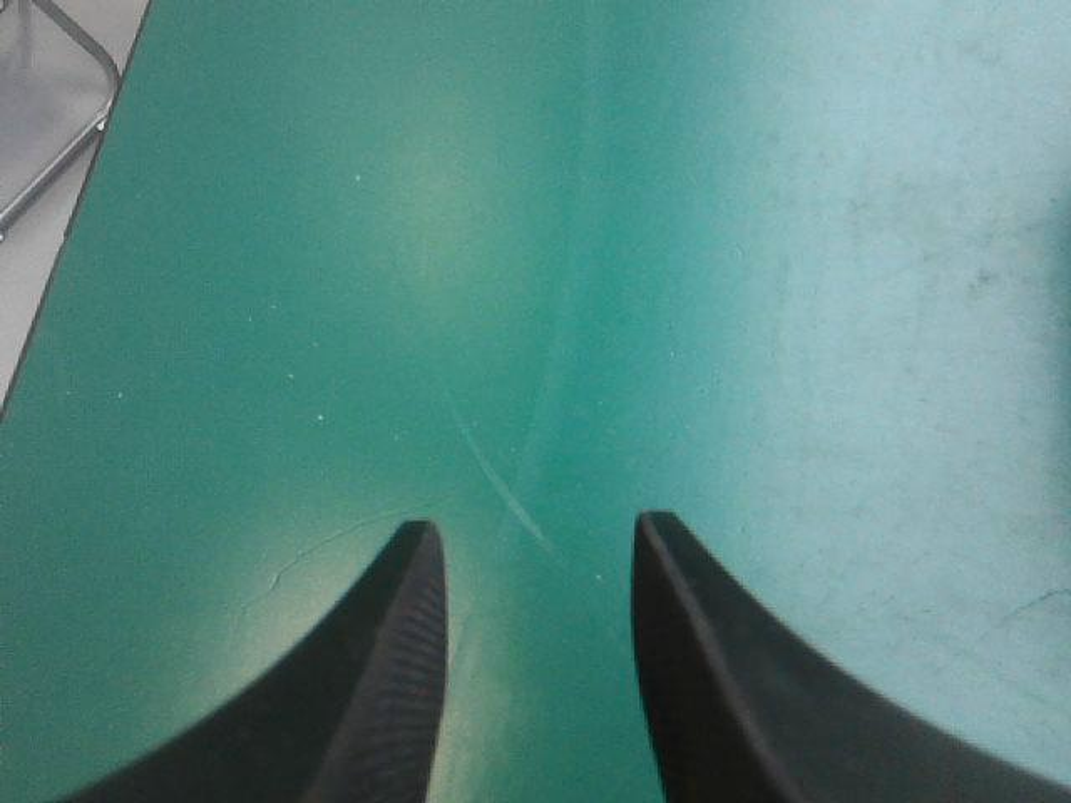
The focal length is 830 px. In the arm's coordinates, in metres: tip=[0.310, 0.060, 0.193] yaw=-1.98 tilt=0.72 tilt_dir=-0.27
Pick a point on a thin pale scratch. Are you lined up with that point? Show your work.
Thin pale scratch: at (499, 482)
Going straight down, the gripper lands at: (594, 618)
Error right in the image ~ -0.026 m
Error up in the image ~ 0.041 m
Image right, in the arm's axes = (cos(yaw), sin(yaw)) = (cos(-1.98), sin(-1.98)) = (-0.398, -0.917)
Image up, in the arm's axes = (-sin(yaw), cos(yaw)) = (0.917, -0.398)
Move = error right * image right + error up * image up = -0.026 * (-0.398, -0.917) + 0.041 * (0.917, -0.398) = (0.048, 0.008) m
Target = tip + move = (0.310, 0.060) + (0.048, 0.008) = (0.358, 0.068) m
Length of the move = sqrt(0.048**2 + 0.008**2) = 0.049 m
Lined up (within 0.02 m)? 0.049 >= 0.02, so no
